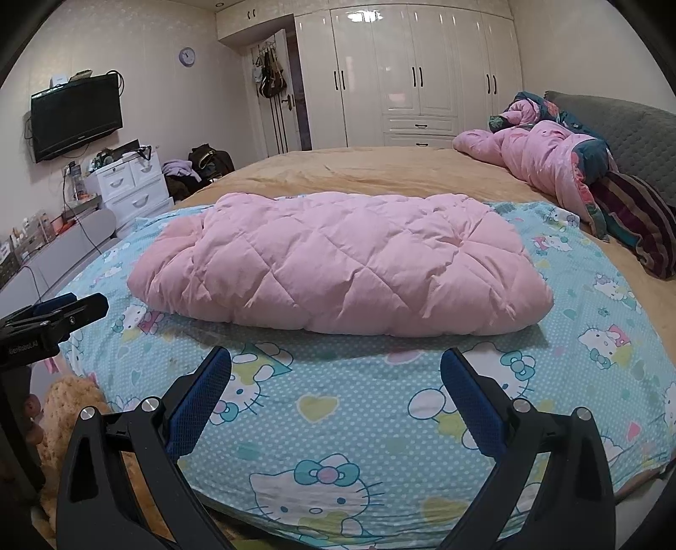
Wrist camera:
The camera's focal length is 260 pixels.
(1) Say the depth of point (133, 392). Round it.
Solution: 0.23 m.
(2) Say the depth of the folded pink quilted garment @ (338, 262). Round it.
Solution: 0.26 m.
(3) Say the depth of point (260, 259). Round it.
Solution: 0.27 m.
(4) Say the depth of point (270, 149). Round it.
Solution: 3.21 m.
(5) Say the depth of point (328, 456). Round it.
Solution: 0.17 m.
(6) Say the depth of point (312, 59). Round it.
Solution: 2.00 m.
